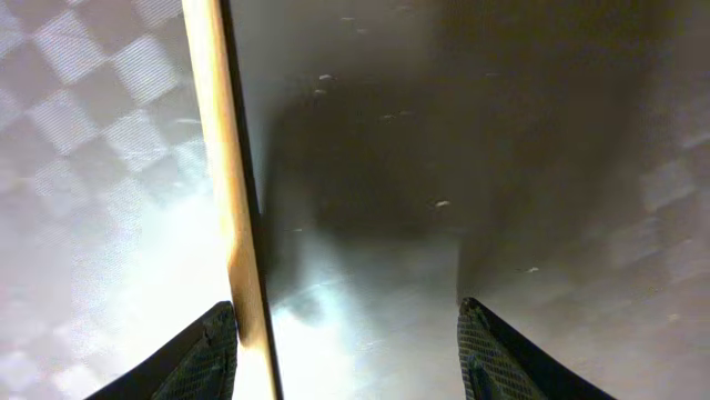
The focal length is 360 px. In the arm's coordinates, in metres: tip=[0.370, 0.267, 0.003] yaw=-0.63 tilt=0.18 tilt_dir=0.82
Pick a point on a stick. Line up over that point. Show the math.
Stick: at (227, 166)
Spot straight below the gripper: (350, 310)
Offset right in the picture ≈ -0.030 m
Offset up in the picture ≈ 0.043 m
Picture right, in the arm's axes = (cos(yaw), sin(yaw)) = (cos(-0.63), sin(-0.63)) = (0.808, -0.589)
Picture up, in the arm's axes = (-sin(yaw), cos(yaw)) = (0.589, 0.808)
Move = offset right × picture right + offset up × picture up = -0.030 × (0.808, -0.589) + 0.043 × (0.589, 0.808) = (0.001, 0.052) m
Goal = tip + move = (0.370, 0.267) + (0.001, 0.052) = (0.371, 0.319) m
Length of the move = √(0.001² + 0.052²) = 0.052 m
Lined up before the move (within 0.02 m)? 0.052 ≥ 0.02, so no
